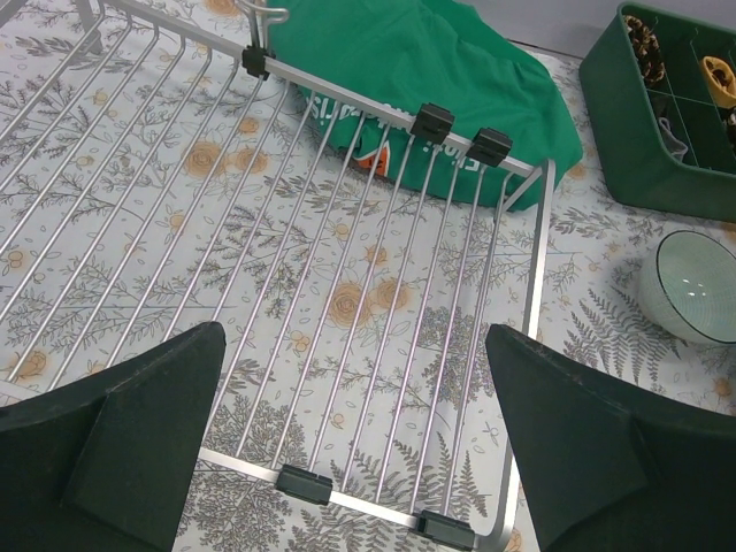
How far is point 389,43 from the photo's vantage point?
39.9 cm

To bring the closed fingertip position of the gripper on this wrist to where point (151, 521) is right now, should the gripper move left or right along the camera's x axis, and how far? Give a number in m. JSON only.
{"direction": "left", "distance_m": 0.045}

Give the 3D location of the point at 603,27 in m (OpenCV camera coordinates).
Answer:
(0.318, -0.329, 0.580)

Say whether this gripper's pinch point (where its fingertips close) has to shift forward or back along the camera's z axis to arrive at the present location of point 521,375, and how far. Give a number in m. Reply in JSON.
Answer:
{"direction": "back", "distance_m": 0.028}

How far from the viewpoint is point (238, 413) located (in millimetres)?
326

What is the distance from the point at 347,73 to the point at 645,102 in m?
0.31

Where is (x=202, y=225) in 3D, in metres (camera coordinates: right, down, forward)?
(-0.129, -0.045, 0.374)

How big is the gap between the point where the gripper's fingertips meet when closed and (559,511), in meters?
0.08

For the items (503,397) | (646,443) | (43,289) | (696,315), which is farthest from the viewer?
(696,315)

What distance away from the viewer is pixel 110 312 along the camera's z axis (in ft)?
1.09

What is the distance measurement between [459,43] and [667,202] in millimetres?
290

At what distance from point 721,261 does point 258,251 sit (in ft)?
1.46

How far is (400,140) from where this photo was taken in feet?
1.32

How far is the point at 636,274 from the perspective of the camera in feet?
1.55

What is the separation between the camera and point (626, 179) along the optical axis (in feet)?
1.58

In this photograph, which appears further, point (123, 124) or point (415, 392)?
point (123, 124)

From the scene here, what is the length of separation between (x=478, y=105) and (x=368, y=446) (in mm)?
332

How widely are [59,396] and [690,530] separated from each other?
0.352 feet

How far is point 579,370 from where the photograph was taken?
102 millimetres

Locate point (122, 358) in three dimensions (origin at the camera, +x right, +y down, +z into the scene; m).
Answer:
(-0.170, 0.056, 0.321)

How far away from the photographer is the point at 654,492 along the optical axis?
67 mm

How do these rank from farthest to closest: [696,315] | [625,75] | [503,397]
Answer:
[625,75] > [696,315] > [503,397]

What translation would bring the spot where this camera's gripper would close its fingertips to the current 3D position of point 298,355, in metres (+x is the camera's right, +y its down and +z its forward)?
(-0.046, 0.041, 0.204)

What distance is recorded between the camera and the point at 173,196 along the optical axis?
37.7 cm

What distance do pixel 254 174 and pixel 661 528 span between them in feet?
1.27

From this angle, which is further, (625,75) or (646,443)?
(625,75)

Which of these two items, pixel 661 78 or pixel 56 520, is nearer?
pixel 56 520
